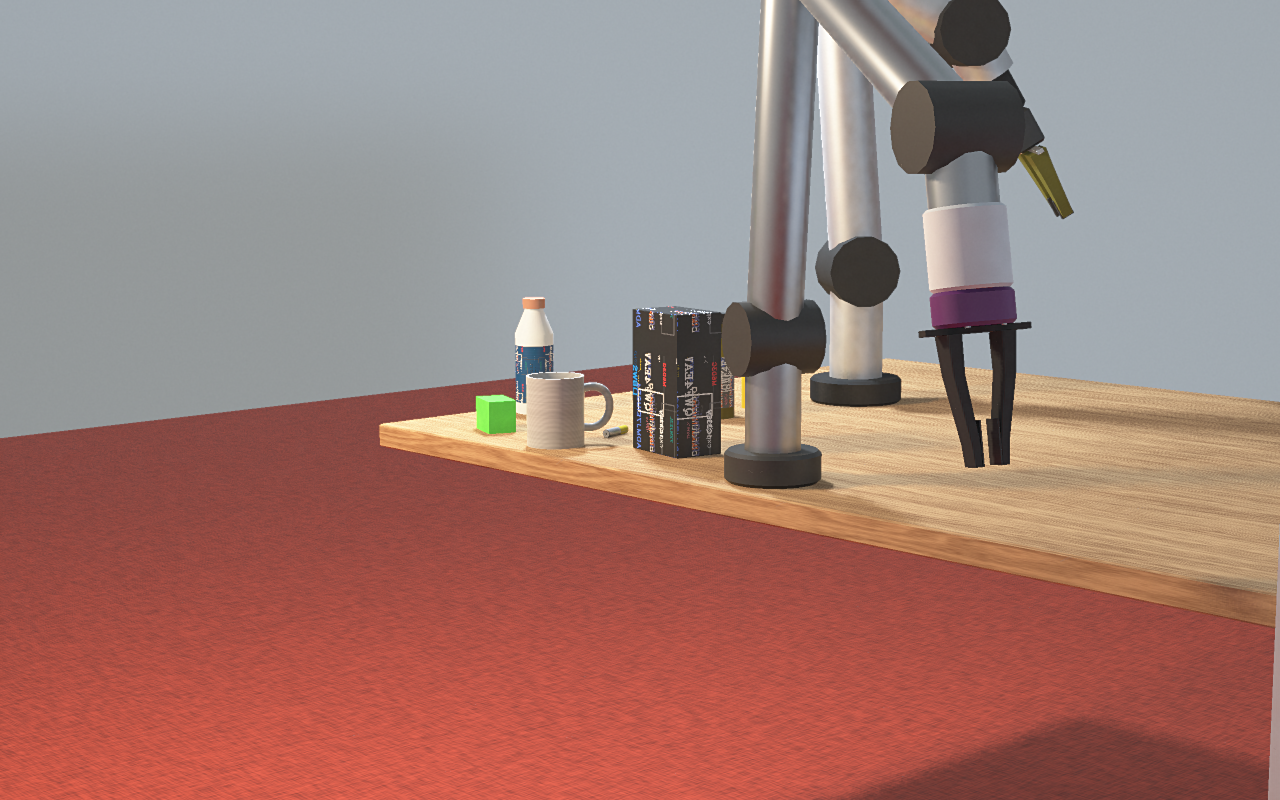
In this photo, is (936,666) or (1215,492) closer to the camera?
(1215,492)

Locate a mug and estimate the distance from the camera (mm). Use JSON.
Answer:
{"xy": [560, 409], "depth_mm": 2330}

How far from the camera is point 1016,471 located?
2176 mm

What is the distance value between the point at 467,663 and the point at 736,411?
1455 mm

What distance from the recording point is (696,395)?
7.449 ft

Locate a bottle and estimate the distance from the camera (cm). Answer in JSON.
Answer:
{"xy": [532, 347], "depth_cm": 260.3}

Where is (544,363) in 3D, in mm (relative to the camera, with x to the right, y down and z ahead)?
(-128, -49, 2610)

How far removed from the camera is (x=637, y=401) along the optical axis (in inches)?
91.65

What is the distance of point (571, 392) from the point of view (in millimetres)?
2333

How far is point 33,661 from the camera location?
3940mm

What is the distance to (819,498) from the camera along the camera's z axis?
2.024 meters

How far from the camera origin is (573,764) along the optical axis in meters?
3.292

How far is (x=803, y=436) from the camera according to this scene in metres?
2.425

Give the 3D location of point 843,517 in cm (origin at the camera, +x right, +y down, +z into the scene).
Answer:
(20.5, 11.8, 195.5)

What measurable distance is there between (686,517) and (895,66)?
3.662 metres

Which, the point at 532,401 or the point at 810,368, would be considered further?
the point at 532,401

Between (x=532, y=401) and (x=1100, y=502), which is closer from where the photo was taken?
(x=1100, y=502)

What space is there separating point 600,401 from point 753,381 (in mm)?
672

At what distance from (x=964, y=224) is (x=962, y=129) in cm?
8.0
